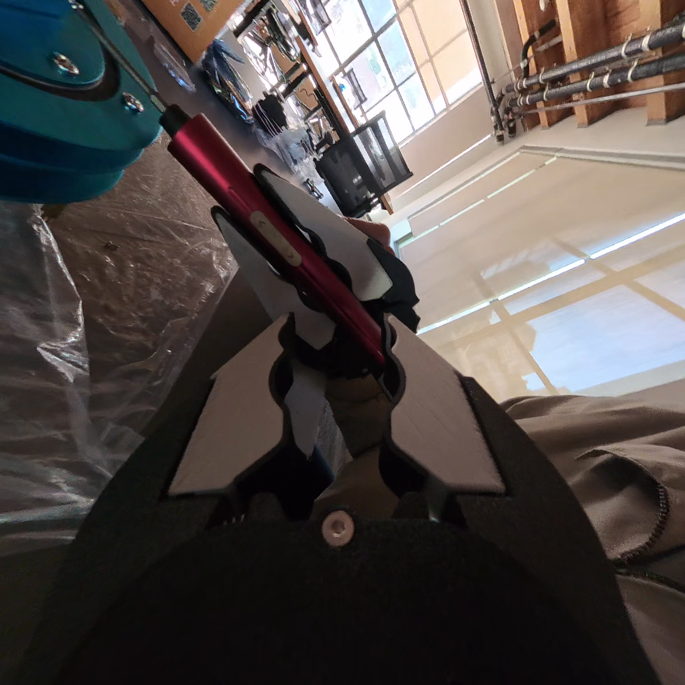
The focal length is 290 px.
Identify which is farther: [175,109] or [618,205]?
[618,205]

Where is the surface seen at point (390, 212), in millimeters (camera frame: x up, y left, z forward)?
(1031, -379, 2272)

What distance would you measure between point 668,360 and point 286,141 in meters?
1.942

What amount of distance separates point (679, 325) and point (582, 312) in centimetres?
43.4

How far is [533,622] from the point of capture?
0.041m

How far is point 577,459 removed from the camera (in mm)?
231

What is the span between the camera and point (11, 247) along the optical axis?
12.0cm

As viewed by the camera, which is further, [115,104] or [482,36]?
[482,36]

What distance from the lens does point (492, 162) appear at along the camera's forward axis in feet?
15.672

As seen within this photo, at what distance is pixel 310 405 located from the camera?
0.264 meters

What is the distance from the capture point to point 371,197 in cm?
216.3

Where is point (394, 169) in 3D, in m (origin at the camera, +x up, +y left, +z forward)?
(1.197, -0.362, 1.991)

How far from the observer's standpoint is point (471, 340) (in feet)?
7.289

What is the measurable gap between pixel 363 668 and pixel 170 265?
21.0cm

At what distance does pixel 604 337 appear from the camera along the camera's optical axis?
5.424 feet

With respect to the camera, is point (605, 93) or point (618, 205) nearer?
point (618, 205)

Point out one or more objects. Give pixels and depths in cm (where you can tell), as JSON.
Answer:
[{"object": "teal metal disc", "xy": [55, 122], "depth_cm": 7.8}, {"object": "crumpled clear plastic bag", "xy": [92, 333]}]

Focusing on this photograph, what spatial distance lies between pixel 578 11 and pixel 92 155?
526.0 cm
